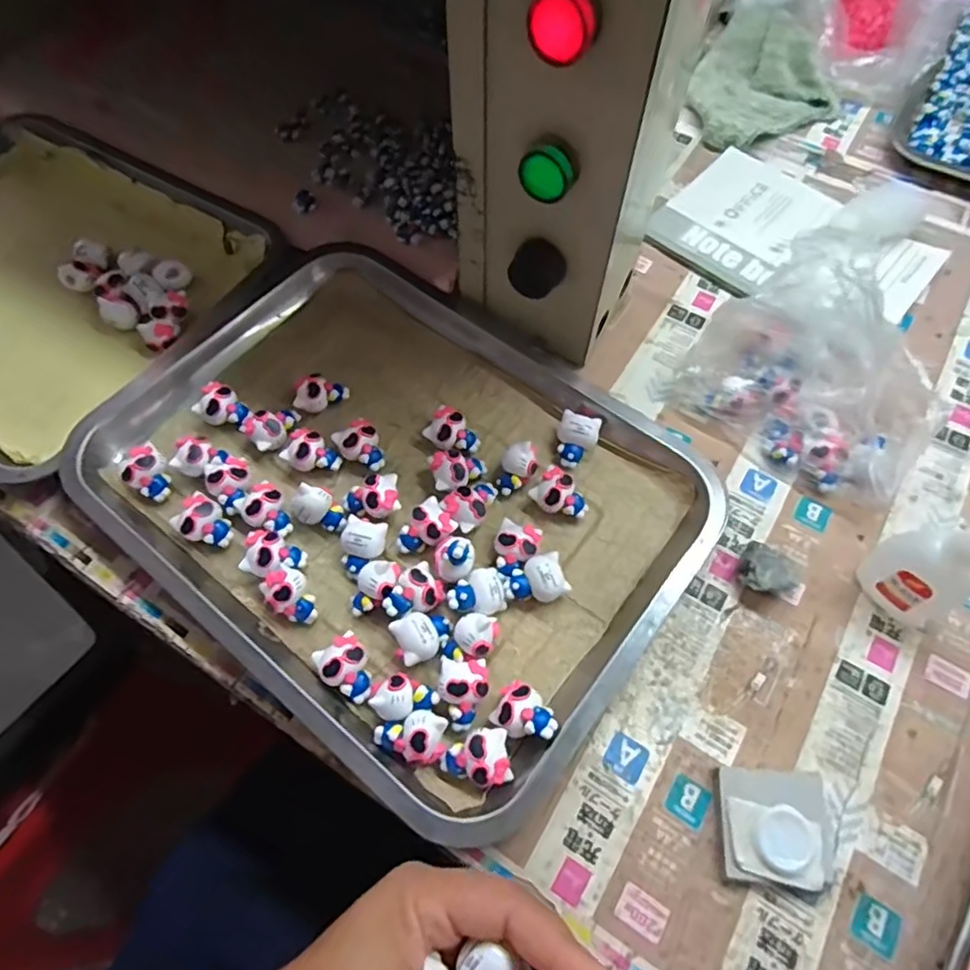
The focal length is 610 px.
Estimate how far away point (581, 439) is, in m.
0.379
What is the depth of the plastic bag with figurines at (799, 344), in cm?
38.5
